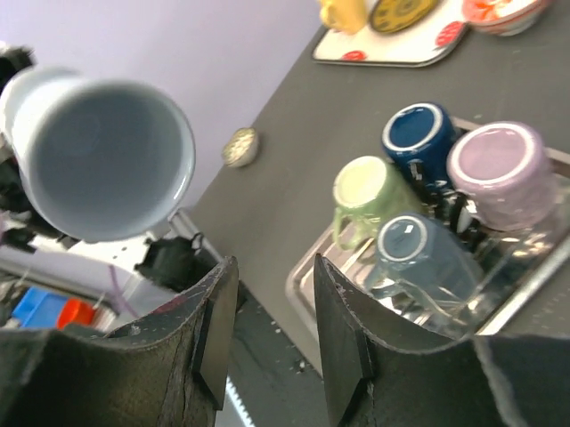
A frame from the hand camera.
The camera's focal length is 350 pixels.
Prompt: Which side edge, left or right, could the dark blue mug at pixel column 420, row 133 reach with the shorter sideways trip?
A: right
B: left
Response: A: right

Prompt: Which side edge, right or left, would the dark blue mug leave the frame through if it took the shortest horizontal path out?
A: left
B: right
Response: B: right

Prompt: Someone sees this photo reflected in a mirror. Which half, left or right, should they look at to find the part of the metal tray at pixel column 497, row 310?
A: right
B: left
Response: B: left

